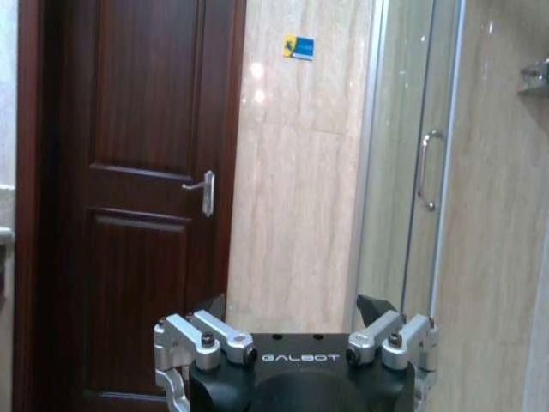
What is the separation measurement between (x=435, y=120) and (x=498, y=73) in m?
0.78

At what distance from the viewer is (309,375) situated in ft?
0.41

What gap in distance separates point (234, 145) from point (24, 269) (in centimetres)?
91.7

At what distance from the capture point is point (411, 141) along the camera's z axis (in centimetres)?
85.7

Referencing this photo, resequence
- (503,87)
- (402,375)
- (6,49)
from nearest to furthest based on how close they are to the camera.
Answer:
(402,375) → (6,49) → (503,87)

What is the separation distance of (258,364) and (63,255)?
4.706 ft

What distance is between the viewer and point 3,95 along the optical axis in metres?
1.08

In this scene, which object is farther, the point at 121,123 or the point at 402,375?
the point at 121,123

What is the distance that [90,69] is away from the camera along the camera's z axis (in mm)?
1186

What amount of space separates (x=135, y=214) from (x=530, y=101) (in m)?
1.83

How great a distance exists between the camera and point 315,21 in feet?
3.80

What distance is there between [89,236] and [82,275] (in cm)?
13.8

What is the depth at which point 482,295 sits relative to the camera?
1.30 m

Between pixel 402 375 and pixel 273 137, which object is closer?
pixel 402 375

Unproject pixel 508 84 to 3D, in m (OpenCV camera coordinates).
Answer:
(1.041, -0.428, 1.253)

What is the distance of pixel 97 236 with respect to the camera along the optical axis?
4.021 feet

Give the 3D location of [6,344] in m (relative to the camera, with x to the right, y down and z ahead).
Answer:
(-1.111, 0.410, 1.133)

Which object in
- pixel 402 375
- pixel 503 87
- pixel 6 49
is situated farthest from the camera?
pixel 503 87

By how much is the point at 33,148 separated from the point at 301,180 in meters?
1.06

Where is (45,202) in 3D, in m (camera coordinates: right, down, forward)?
(-0.956, -0.024, 1.130)

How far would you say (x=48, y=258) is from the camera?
1.17 meters

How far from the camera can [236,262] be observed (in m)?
1.18

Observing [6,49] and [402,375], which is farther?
[6,49]
